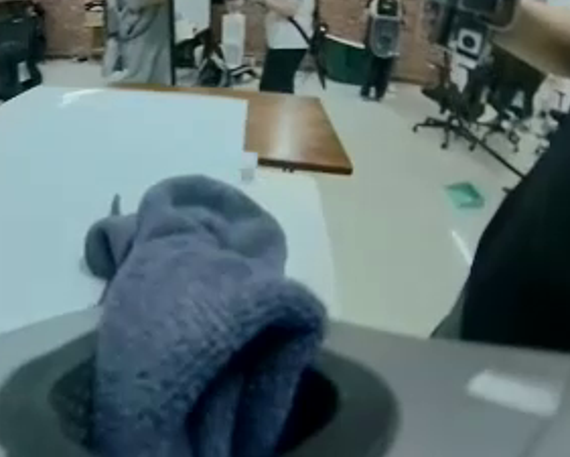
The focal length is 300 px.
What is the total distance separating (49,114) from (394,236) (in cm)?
181.9

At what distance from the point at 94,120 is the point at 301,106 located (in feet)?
3.401

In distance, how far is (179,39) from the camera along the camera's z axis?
4.890 feet

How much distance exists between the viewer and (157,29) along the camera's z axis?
4.491 feet

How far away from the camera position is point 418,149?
278.7cm

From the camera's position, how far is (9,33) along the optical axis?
4.110 feet

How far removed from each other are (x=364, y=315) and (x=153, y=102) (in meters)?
1.318

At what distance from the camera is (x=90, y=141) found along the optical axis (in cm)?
21.3

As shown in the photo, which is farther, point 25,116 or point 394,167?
point 394,167

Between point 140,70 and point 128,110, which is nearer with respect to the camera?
point 128,110

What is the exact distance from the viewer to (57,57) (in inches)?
144.06

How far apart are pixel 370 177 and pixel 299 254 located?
1.883 metres

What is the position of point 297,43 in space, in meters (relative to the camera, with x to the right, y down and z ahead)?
(0.127, -1.035, 1.589)

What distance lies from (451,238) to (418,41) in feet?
12.534

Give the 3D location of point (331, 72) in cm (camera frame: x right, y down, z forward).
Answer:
(78.2, -218.7, 418.4)

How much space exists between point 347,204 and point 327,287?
5.095 ft

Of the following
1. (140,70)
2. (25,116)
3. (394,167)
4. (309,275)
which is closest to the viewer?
(25,116)

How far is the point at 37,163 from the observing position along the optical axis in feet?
0.574

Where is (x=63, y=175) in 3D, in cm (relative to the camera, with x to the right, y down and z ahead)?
(-15.1, -3.1, 17.3)

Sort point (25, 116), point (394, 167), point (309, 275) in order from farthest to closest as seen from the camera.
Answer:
point (394, 167) > point (309, 275) > point (25, 116)

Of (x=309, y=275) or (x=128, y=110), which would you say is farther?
(x=309, y=275)

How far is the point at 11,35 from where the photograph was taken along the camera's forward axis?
1.274 m

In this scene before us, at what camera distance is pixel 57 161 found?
182mm
